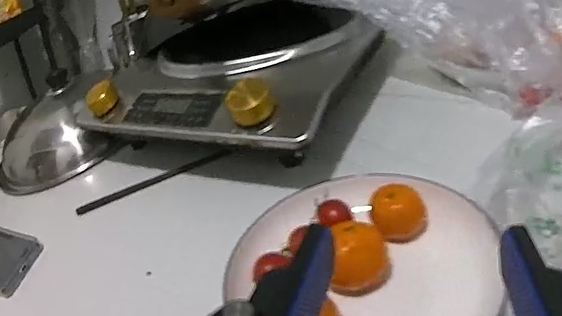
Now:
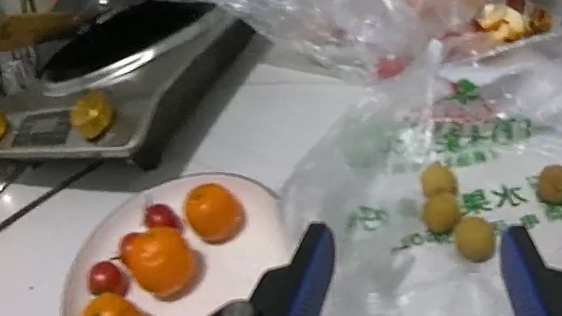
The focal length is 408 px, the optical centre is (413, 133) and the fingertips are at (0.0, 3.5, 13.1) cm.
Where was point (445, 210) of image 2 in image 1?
out of view
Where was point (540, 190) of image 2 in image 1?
out of view
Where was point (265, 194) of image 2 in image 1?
[461, 200]
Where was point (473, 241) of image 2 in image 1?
out of view
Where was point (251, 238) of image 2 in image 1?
[434, 241]
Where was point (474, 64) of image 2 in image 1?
out of view
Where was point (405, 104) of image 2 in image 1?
out of view
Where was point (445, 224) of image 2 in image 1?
out of view
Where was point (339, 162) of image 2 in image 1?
[514, 176]
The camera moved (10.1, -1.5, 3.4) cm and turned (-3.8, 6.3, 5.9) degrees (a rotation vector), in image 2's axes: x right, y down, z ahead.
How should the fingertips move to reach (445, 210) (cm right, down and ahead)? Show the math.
In image 1: out of view, so can't triangulate
Depth by eye ≈ 25.0 cm
Right of the camera = (x − centre x) × depth / focal length = (445 − 413) × 25.0 / 408 = 2.0 cm
Down from the camera = (y − centre y) × depth / focal length = (210 − 133) × 25.0 / 408 = 4.7 cm
From the fingertips = (right, down, depth) − fingertips = (2.0, 4.7, 25.0) − (0.0, 3.5, 13.1) = (2.0, 1.2, 11.9) cm
Between the fingers? no
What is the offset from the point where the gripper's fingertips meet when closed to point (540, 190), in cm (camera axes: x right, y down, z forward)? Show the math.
In image 1: out of view, so can't triangulate
Depth by eye ≈ 27.1 cm
Right of the camera ≈ 8.8 cm
Down from the camera ≈ 3.9 cm
From the fingertips = (right, down, depth) − fingertips = (8.8, 3.9, 27.1) − (0.0, 3.5, 13.1) = (8.8, 0.4, 14.0) cm
Between the fingers? no
